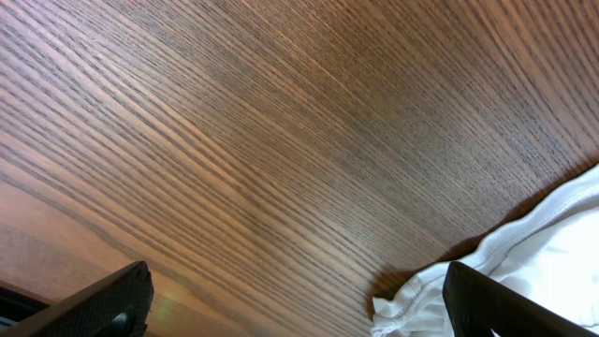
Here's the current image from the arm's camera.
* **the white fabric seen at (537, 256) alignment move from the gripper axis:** 15.6 centimetres right, then 6.5 centimetres down.
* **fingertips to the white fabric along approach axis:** 8.1 centimetres.
